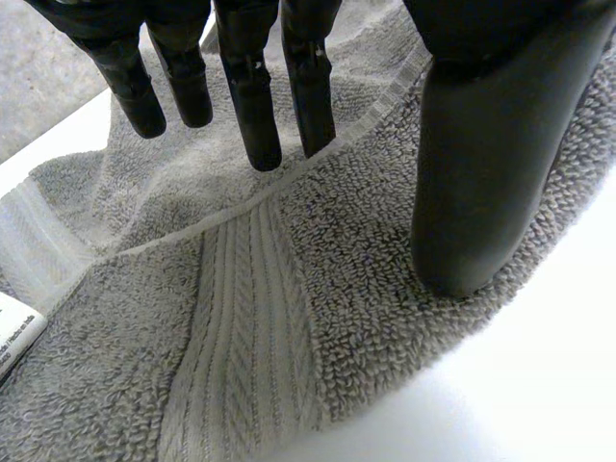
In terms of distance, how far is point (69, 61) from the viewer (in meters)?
0.584

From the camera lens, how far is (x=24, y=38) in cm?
53.6

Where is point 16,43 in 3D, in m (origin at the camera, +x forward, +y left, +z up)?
(0.529, 0.412, 0.269)

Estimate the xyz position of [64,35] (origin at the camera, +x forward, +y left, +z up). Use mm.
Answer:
(575, 376, 306)

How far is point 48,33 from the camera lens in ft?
1.834

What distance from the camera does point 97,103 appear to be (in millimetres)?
565

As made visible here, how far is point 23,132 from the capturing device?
54.1 centimetres

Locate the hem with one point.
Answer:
(380, 100)

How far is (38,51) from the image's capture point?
551 millimetres

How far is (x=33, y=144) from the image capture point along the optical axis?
20.93 inches

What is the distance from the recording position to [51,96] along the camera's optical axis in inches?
22.36
